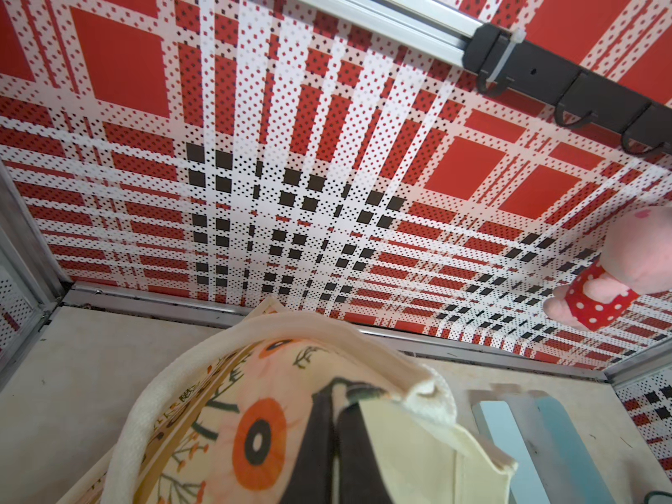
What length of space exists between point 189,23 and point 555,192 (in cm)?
44.5

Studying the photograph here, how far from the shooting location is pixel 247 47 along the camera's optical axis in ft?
0.812

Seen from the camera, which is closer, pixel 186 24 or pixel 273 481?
pixel 273 481

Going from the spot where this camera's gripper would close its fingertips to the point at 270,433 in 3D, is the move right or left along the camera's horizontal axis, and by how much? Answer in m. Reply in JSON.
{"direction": "left", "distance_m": 0.023}

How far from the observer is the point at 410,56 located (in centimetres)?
25.6

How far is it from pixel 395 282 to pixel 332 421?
44.3cm

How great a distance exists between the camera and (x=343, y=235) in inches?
16.66

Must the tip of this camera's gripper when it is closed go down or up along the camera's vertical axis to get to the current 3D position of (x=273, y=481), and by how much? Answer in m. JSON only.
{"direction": "down", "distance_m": 0.022}

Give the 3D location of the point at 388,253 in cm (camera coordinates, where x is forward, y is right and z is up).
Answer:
(45.5, 8.5, -0.2)

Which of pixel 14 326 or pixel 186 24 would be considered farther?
pixel 14 326

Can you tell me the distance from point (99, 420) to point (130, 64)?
0.389 metres

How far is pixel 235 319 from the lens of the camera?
0.505m

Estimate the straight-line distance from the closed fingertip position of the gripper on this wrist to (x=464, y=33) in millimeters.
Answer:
259

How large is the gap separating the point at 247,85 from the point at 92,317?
403 millimetres

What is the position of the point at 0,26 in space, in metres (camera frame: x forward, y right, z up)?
(0.230, -0.279, 0.175)

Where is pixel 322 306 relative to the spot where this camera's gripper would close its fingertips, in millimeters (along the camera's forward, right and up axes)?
(465, -26, -52)

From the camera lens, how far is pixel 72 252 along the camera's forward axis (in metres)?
0.418

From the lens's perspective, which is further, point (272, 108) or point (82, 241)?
point (82, 241)

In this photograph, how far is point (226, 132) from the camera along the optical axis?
30.3cm

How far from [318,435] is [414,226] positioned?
0.368m

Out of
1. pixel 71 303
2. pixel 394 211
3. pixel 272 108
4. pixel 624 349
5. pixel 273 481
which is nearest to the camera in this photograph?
pixel 273 481

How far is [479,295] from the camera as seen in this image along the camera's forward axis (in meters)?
0.549

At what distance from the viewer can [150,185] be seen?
346mm

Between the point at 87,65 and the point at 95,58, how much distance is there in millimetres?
12

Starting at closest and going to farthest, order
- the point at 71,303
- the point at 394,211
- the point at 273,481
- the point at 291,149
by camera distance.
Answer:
the point at 273,481 < the point at 291,149 < the point at 394,211 < the point at 71,303

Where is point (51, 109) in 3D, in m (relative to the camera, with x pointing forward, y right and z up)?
(0.278, -0.285, 0.133)

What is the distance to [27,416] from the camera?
33.7cm
